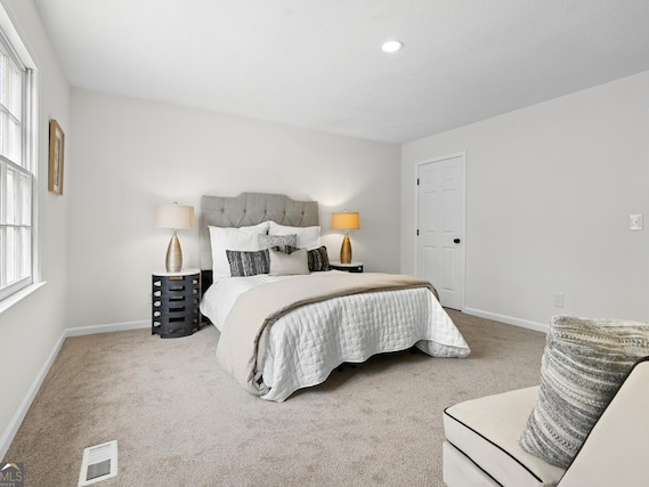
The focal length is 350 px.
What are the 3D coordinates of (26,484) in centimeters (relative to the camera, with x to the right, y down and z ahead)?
(-119, 96, 137)

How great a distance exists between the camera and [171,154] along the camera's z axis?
3.74 metres

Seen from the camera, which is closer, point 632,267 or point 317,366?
point 317,366

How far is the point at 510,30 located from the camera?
2359mm

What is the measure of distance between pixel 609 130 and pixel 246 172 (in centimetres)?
364

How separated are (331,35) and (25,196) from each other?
7.39ft

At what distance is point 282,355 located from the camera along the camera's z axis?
2117 mm

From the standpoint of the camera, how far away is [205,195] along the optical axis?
12.8 ft

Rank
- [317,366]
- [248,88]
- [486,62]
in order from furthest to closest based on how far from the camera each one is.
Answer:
1. [248,88]
2. [486,62]
3. [317,366]

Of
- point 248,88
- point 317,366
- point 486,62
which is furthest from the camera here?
point 248,88

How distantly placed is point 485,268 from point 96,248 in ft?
14.1

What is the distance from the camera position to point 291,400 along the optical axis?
2.12 m

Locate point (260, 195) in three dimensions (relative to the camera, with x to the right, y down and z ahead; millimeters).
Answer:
(-767, -572, 4162)

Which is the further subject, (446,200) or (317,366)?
(446,200)

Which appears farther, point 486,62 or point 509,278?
point 509,278

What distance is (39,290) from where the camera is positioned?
85.0 inches

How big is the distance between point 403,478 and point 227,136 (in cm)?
371

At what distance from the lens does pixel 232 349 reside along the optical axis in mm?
2369

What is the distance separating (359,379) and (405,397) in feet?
1.21

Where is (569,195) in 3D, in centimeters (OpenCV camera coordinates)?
(242, -47, 352)

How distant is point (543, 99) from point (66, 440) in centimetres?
466

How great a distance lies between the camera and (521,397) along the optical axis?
4.14ft

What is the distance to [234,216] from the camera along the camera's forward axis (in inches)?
157
